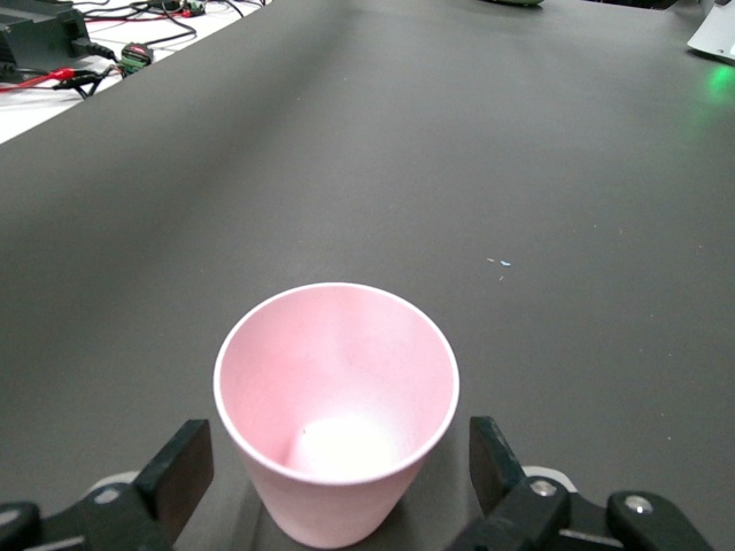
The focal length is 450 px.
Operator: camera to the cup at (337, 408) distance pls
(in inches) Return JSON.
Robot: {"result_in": 7.9}
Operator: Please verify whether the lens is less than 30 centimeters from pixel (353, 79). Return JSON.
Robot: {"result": false}
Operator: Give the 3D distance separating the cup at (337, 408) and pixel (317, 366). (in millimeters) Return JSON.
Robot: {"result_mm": 29}
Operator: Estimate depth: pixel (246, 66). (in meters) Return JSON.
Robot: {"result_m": 0.609}
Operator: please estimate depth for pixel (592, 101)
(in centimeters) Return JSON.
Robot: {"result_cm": 64.0}
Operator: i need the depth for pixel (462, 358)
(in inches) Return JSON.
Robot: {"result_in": 9.9}
